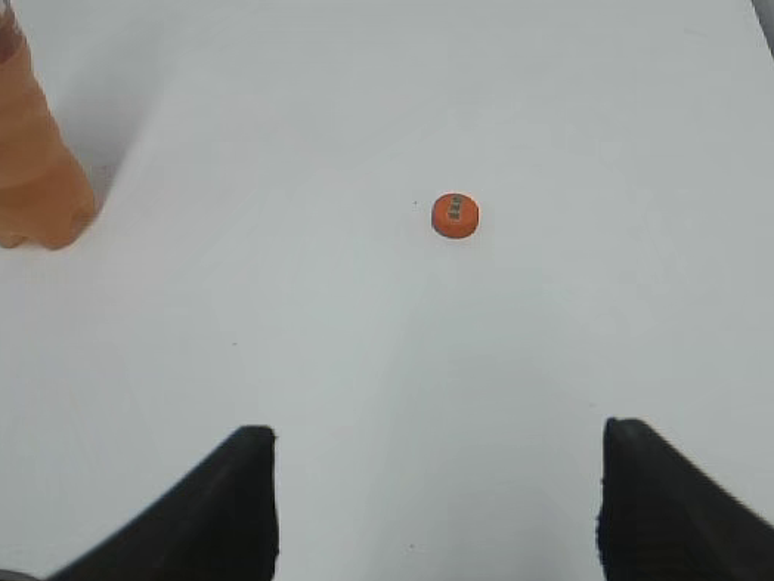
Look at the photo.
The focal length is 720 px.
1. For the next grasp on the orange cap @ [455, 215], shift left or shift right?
Right
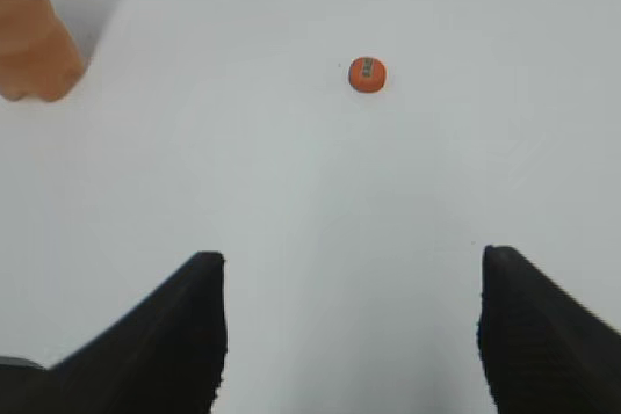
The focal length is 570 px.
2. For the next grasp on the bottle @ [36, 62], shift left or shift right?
Left
